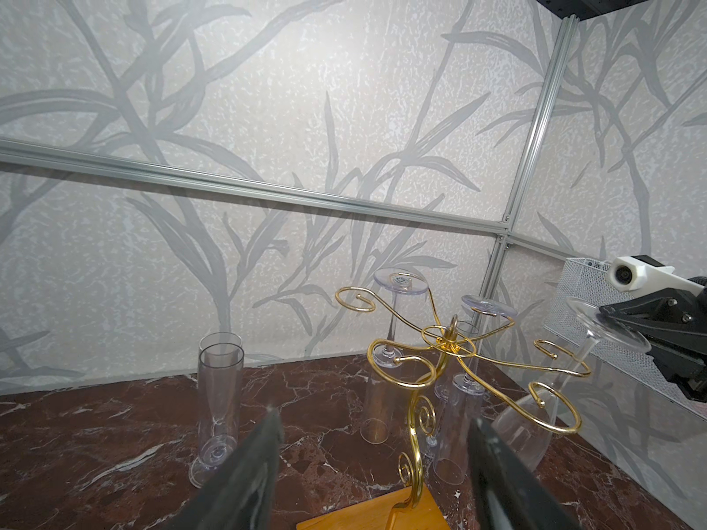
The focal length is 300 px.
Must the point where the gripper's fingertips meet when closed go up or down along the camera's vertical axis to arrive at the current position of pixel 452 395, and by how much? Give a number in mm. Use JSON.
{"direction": "down", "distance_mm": 125}

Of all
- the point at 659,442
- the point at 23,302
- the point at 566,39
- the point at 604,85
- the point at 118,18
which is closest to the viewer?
the point at 118,18

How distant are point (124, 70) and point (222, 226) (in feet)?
0.901

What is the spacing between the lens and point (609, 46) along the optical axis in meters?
0.715

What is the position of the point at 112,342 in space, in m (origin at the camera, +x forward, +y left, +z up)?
(0.628, 0.478, -0.145)

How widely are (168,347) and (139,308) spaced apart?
102 mm

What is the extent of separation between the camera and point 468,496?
0.502m

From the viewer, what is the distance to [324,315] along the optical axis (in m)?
0.803

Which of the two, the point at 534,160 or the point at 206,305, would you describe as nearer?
the point at 206,305

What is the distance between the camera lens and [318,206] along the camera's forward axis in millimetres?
680

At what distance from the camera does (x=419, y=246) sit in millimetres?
856

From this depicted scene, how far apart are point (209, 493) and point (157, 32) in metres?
0.660

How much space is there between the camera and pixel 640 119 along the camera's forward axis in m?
0.653

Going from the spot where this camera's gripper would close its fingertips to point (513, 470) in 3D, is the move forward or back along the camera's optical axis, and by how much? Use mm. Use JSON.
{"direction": "back", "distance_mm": 27}

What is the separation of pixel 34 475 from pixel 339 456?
1.403ft

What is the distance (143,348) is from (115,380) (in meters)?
0.067

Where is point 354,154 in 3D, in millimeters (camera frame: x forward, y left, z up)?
(697, -4, 242)

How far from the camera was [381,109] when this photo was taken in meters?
0.686

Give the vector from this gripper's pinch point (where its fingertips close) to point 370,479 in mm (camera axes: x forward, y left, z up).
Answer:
(410, -24, -290)

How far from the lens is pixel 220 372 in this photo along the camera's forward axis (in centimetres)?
33.7

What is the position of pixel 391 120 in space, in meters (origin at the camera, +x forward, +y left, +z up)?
(0.703, -0.093, 0.322)

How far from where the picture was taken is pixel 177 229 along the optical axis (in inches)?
23.91

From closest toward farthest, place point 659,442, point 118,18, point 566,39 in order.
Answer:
1. point 118,18
2. point 659,442
3. point 566,39

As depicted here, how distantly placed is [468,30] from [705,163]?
1.871ft

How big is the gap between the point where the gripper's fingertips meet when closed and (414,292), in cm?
26.6

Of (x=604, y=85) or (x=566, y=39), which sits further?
(x=566, y=39)

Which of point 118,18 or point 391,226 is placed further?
point 391,226
